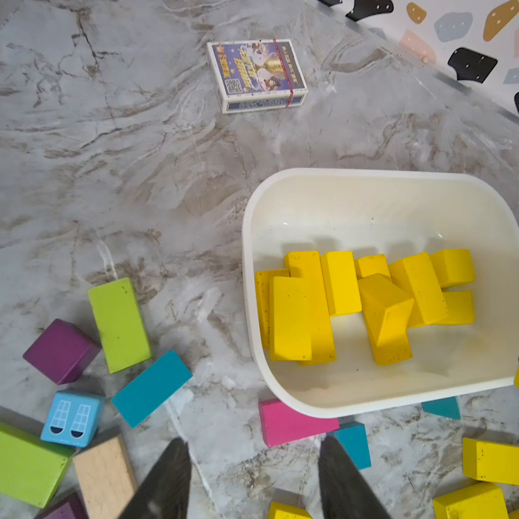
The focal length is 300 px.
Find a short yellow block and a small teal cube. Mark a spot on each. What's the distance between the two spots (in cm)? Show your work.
Short yellow block: at (337, 261), depth ~ 25.0 cm
Small teal cube: at (76, 408), depth ~ 19.8 cm
Offset across the image ~ 20.6 cm
Depth offset = 25.0 - 19.8 = 5.2 cm
Total distance = sqrt(offset across the image**2 + depth offset**2) = sqrt(20.6**2 + 5.2**2) = 21.2 cm
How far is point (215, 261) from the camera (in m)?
0.26
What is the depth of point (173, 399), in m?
0.23
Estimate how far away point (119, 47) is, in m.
0.28
